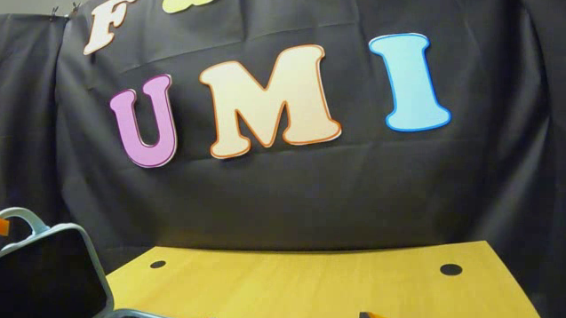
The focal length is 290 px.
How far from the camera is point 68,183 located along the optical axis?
959 millimetres

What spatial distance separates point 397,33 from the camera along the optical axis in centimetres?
70.0

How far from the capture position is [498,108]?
64.7 centimetres

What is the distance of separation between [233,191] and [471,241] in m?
0.76

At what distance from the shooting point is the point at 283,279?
0.64m

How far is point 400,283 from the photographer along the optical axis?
0.55 metres

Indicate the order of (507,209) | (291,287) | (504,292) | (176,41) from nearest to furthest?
1. (504,292)
2. (291,287)
3. (507,209)
4. (176,41)

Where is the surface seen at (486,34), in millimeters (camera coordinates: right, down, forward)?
(608, -465, 622)

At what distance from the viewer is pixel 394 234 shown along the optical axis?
2.445ft

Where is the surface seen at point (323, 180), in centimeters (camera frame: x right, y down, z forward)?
(11.3, 6.7, 77.6)

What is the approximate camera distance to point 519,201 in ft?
2.18

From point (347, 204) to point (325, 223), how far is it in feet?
0.29

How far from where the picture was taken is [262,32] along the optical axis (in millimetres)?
778

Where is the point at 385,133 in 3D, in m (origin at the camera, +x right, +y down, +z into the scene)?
(0.273, -0.083, 0.730)

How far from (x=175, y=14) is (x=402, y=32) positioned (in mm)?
737

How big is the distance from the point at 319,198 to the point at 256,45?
539 mm

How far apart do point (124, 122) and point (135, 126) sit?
5.6 centimetres

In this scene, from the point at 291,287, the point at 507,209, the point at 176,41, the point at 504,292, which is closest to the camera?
the point at 504,292

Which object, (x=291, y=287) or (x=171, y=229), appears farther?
(x=171, y=229)

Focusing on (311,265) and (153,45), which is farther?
(153,45)

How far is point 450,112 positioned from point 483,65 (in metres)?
0.22

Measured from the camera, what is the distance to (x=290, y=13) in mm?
760
